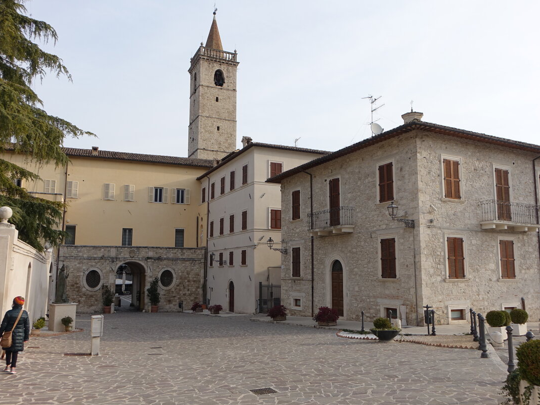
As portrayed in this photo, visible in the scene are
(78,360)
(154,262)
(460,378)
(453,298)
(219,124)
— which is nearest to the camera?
(460,378)

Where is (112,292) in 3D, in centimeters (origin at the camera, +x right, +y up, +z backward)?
(-1137, -648, -3318)

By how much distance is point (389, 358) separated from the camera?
10703 millimetres

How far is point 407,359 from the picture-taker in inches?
411

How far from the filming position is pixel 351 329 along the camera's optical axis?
647 inches

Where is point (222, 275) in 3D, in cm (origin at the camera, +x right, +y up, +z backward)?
(-345, -528, -3304)

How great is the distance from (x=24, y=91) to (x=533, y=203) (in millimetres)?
19533

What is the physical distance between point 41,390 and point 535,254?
63.3 ft

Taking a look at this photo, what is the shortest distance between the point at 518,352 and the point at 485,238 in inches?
520

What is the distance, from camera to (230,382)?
27.0 feet

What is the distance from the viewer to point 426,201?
16962mm

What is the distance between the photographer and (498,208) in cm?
1843

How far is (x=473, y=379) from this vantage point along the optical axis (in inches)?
321

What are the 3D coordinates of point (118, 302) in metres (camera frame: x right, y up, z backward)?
(-14.39, -9.52, -43.64)

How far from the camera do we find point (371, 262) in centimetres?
1871

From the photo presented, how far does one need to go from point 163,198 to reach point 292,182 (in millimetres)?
15981

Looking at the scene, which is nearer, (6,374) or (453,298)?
(6,374)

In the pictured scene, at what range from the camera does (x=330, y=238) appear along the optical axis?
2147cm

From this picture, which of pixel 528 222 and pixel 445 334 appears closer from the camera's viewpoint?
pixel 445 334

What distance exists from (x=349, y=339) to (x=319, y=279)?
7734 mm

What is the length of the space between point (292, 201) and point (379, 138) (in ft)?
25.3

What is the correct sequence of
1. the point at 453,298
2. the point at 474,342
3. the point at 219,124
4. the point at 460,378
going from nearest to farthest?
the point at 460,378 → the point at 474,342 → the point at 453,298 → the point at 219,124

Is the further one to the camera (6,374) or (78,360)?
(78,360)
